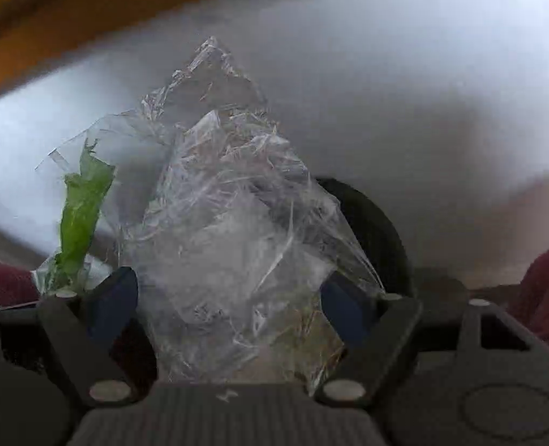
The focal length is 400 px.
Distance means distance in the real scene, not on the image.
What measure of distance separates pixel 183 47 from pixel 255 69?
4.7 centimetres

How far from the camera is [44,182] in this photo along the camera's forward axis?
15.77 inches

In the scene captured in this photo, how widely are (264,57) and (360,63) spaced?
0.197 ft

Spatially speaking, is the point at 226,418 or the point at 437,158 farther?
the point at 437,158

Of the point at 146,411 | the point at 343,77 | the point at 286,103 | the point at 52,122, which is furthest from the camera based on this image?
the point at 52,122

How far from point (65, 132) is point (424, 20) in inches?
11.78

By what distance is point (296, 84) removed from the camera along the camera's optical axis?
25.0cm

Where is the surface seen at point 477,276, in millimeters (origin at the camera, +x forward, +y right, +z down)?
(507, 284, 80)

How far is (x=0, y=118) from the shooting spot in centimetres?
29.6

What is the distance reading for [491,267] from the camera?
48.3cm

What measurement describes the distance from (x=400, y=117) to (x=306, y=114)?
0.223 ft

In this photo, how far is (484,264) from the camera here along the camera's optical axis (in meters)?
0.475

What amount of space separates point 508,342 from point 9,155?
44.5 cm

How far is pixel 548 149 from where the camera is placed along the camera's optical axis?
276 mm

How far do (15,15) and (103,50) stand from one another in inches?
2.87

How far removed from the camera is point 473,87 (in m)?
0.233

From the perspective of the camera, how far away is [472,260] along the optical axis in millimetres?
465

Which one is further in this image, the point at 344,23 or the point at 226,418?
the point at 344,23

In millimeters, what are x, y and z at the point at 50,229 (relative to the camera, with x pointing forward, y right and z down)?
(532, -331, 17)

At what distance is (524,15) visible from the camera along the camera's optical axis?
17.3cm

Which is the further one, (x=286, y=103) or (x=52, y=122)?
(x=52, y=122)

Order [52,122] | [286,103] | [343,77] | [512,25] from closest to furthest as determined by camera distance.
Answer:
[512,25] < [343,77] < [286,103] < [52,122]

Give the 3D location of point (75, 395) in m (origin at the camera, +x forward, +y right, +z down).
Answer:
(0.055, -0.031, 0.029)
